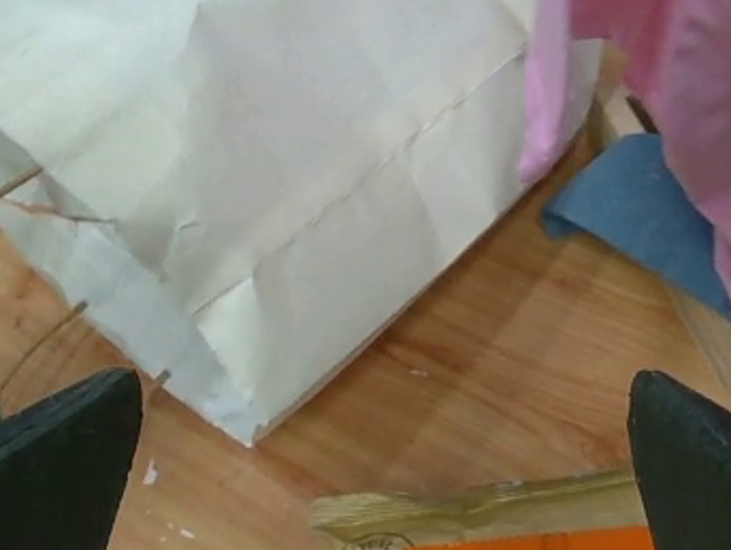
Between the spot at pixel (640, 365) and the spot at pixel (79, 188), what's closest to the camera?
=> The spot at pixel (79, 188)
Between the spot at pixel (295, 354) and the spot at pixel (437, 371), what's closest to the camera?
=> The spot at pixel (295, 354)
Between the spot at pixel (559, 203) and the spot at pixel (186, 18), what's closest to the camera?
=> The spot at pixel (186, 18)
Tell me how far into the scene the spot at pixel (504, 412) sits, measured from the camera. I need it in mm. No need to be exact. Write numbers in words.
=> Four hundred fifty millimetres
How far is the spot at pixel (437, 371) from the spot at pixel (640, 365)? I need it in mm. No need to be exact. Write numbers in words.
=> One hundred twelve millimetres
